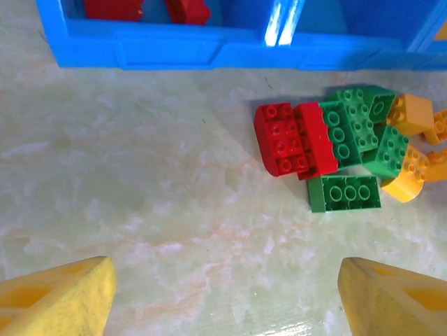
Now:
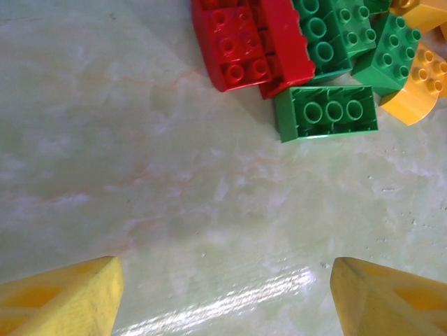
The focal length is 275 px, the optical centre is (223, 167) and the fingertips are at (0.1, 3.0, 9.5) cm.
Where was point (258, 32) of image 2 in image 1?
[300, 137]
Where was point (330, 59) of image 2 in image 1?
[347, 157]
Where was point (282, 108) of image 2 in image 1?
[314, 189]
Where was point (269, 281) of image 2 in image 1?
[301, 318]
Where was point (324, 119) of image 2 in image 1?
[343, 198]
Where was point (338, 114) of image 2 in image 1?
[353, 195]
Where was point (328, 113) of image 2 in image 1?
[346, 194]
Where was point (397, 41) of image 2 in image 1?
[392, 144]
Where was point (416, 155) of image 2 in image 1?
[409, 226]
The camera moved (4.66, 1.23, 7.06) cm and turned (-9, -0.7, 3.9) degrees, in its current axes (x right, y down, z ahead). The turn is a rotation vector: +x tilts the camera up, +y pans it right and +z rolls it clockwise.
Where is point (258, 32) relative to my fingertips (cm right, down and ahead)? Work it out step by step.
Same point in image 1: (300, 137)
Lens distortion: small
Without the rotation = (300, 137) rotated by (9, 0.7, -3.9) degrees = (302, 86)
Disparity in y = 86 - 32 = 54 px
Pixels from centre = 86 - 167 = -81 px
Depth = (focal length * move down - pixels from centre * move ahead) / disparity = (275 * 1.23 - (-81) * 7.06) / 54 = (338.25 - (-571.86)) / 54 = 910.11 / 54 = 16.9 cm
Right of the camera = (x - centre x) * depth / focal length = (258 - 223) * 16.9 / 275 = 2.2 cm
Down from the camera = (y - centre y) * depth / focal length = (32 - 167) * 16.9 / 275 = -8.3 cm
Offset = (right, down, depth) - fingertips = (2.2, -8.3, 16.9) - (0.1, 3.0, 9.5) = (2.1, -11.3, 7.4) cm
Is that point where the fingertips would close? no
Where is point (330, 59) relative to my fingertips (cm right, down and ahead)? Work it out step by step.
Same point in image 1: (347, 157)
Lens distortion: small
Without the rotation = (347, 157) rotated by (9, 0.7, -3.9) degrees = (351, 104)
Disparity in y = 104 - 59 = 45 px
Pixels from centre = 104 - 167 = -63 px
Depth = (focal length * move down - pixels from centre * move ahead) / disparity = (275 * 1.23 - (-63) * 7.06) / 45 = (338.25 - (-444.78)) / 45 = 783.03 / 45 = 17.4 cm
Right of the camera = (x - centre x) * depth / focal length = (330 - 223) * 17.4 / 275 = 6.8 cm
Down from the camera = (y - centre y) * depth / focal length = (59 - 167) * 17.4 / 275 = -6.8 cm
Offset = (right, down, depth) - fingertips = (6.8, -6.8, 17.4) - (0.1, 3.0, 9.5) = (6.7, -9.8, 7.9) cm
Is that point where the fingertips would close? no
